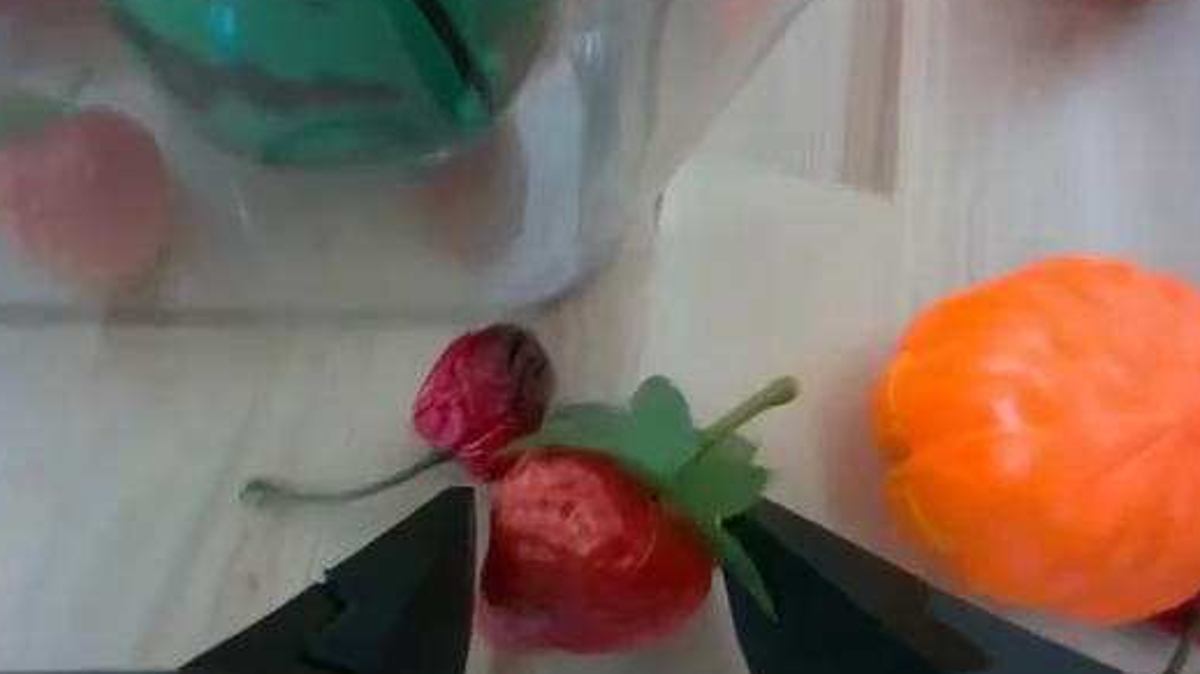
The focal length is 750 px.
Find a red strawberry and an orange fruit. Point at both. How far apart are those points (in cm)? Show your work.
Red strawberry: pixel (584, 554), depth: about 9.2 cm
Orange fruit: pixel (1083, 438), depth: about 9.5 cm
Difference across the image: about 6.5 cm
Depth difference = 9.5 - 9.2 = 0.3 cm
Total distance = sqrt(difference across the image^2 + depth difference^2) = sqrt(6.5^2 + 0.3^2) = 6.5 cm
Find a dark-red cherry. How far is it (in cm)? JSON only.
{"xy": [480, 394], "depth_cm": 11.1}
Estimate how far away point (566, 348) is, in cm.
12.7
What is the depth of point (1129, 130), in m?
0.148
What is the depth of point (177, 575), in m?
0.112
